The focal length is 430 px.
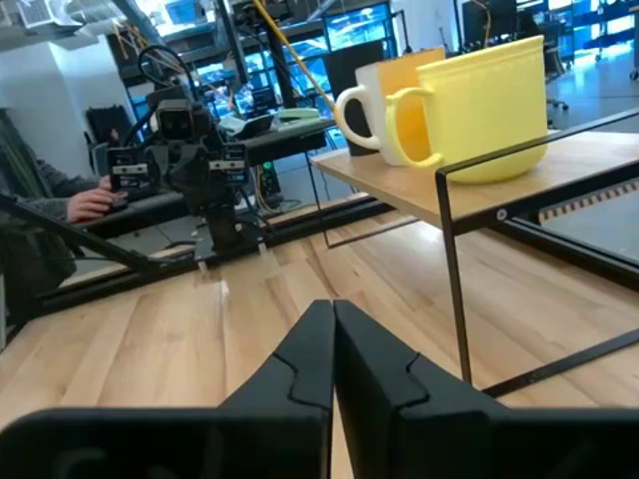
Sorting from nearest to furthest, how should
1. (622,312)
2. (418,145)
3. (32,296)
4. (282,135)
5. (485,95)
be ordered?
(485,95), (418,145), (622,312), (32,296), (282,135)

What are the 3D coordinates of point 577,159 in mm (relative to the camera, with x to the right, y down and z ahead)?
(195, -61, 338)

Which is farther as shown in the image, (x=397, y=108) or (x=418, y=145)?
(x=418, y=145)

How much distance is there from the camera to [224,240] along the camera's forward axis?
753mm

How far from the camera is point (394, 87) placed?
0.41m

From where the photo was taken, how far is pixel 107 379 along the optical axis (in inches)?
18.70

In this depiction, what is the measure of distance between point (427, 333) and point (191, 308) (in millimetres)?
339

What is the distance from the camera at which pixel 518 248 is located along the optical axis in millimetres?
556

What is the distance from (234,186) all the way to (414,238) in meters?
0.28

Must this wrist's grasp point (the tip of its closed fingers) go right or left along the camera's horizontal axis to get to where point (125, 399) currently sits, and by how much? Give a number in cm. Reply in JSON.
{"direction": "left", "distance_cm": 20.4}

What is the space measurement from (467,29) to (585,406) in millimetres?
4702

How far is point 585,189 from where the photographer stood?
30.0cm

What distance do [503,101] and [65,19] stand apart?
5.06 meters

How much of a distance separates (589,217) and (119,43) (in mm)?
4433

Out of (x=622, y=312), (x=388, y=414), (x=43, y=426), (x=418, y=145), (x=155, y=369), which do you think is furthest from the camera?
(x=155, y=369)

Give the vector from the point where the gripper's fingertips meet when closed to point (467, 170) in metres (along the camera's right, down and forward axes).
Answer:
(0.105, -0.070, 0.216)

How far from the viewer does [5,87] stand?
13.532 feet

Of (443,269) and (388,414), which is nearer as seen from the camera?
(388,414)

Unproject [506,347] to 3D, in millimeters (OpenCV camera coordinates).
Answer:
(163, 95, 385)

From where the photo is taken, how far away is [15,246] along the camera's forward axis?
0.72 meters

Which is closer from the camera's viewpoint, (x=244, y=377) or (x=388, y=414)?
(x=388, y=414)

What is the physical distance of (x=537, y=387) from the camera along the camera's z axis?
1.095ft

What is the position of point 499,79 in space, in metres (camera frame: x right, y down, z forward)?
(0.121, -0.108, 0.297)

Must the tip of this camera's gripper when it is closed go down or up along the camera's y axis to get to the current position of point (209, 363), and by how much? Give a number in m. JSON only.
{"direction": "down", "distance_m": 0.115}

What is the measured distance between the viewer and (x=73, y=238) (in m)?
0.68

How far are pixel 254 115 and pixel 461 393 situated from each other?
1.34m

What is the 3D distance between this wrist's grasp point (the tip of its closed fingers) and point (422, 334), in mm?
342
